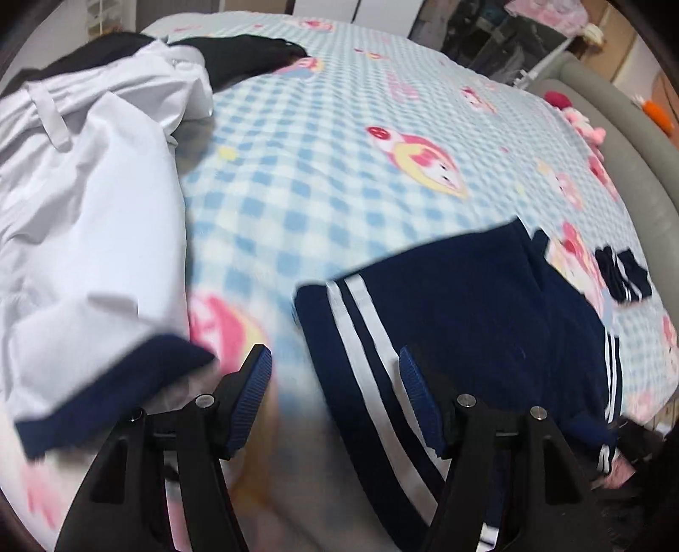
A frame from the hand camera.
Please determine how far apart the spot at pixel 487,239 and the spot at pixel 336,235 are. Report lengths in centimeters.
13 centimeters
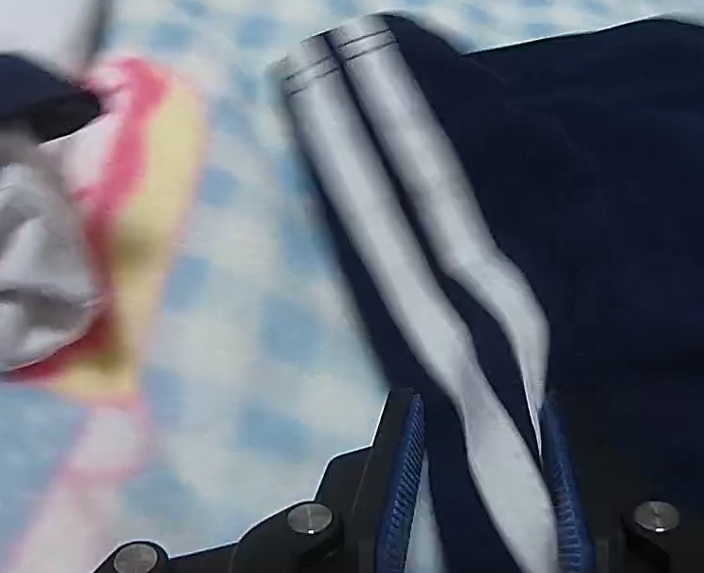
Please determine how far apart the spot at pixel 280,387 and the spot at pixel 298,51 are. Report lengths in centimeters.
11 centimeters
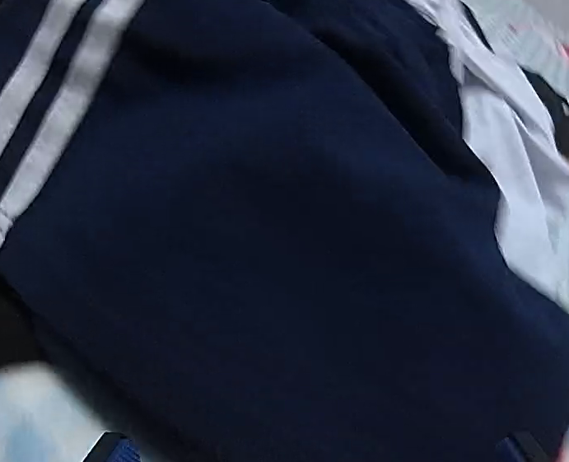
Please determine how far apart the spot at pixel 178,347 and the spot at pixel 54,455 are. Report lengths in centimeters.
8 centimeters
